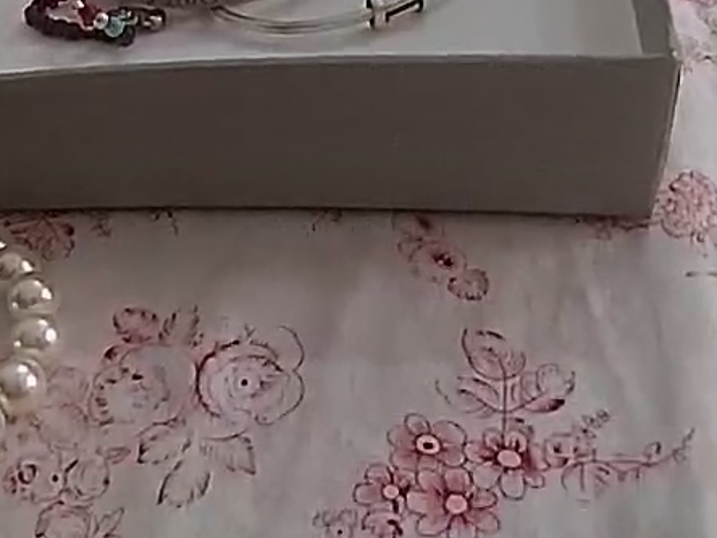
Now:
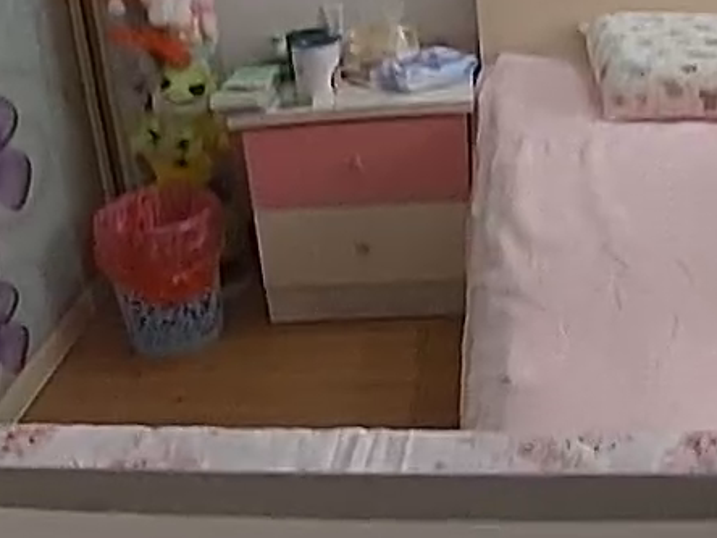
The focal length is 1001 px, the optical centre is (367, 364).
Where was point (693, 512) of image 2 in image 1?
out of view
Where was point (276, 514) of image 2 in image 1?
out of view
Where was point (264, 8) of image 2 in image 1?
out of view
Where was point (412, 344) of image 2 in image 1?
out of view
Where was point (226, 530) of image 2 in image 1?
out of view
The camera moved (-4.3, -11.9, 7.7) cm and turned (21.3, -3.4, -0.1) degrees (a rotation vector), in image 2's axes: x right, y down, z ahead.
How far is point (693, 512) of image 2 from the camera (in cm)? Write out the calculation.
Same point in image 1: out of view, so can't triangulate
Depth by eye ≈ 25.8 cm
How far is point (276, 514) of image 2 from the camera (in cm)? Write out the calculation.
Same point in image 1: out of view, so can't triangulate
Depth by eye ≈ 27.8 cm
